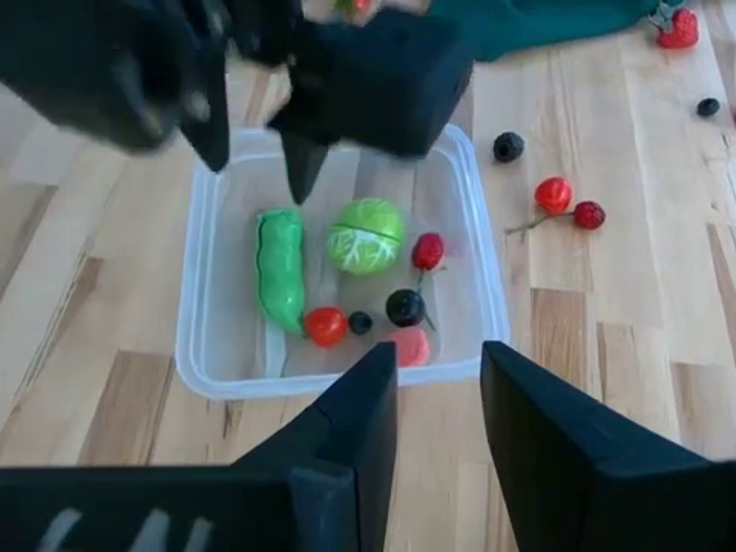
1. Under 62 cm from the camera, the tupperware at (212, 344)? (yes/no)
Yes
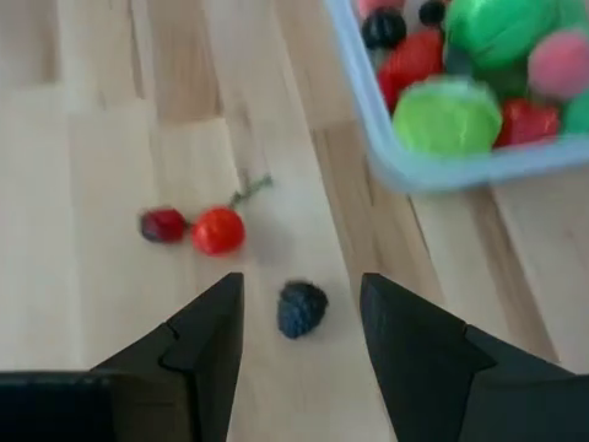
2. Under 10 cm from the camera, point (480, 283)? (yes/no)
No
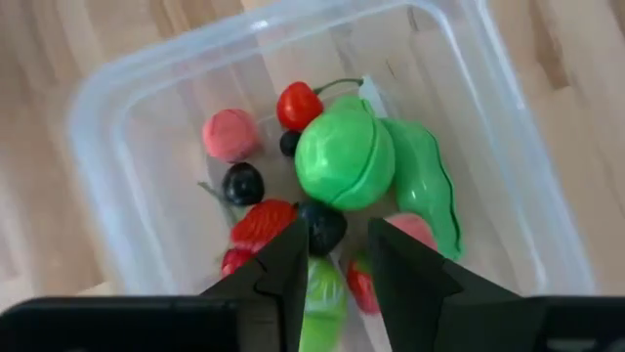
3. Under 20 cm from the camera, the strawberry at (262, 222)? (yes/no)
Yes
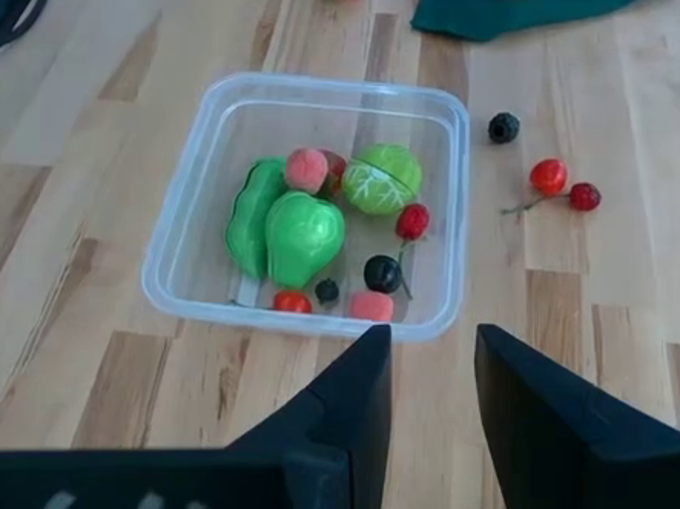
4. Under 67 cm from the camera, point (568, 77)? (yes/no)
Yes
